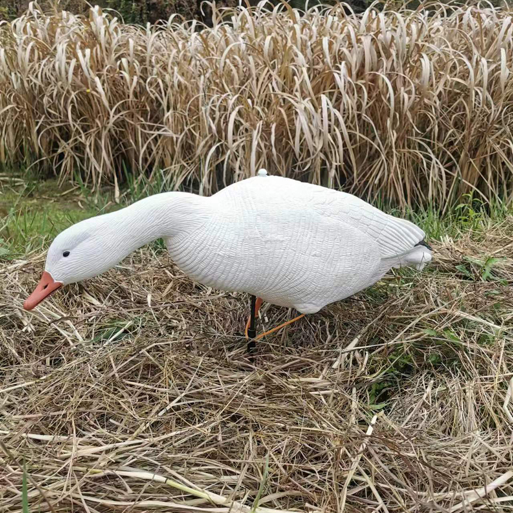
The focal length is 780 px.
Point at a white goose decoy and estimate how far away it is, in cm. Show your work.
Location: (248, 243)
Edges: (51, 247), (423, 243)
Span in pixels = √((423 - 51)² + (247 - 243)²) = 372 px
Actual span ≈ 67.8 cm
Depth = focal length · actual span / span in pixels = 780 · 67.8 / 372 = 142.2 cm
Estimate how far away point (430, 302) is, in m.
1.736
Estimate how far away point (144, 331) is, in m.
1.721
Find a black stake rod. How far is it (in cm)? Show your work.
Location: (252, 326)
Edges: (250, 353), (253, 295)
Span in pixels = √((253 - 250)² + (353 - 295)²) = 58 px
Actual span ≈ 12.0 cm
Depth = focal length · actual span / span in pixels = 780 · 12.0 / 58 = 161.4 cm
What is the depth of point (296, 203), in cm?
144.3
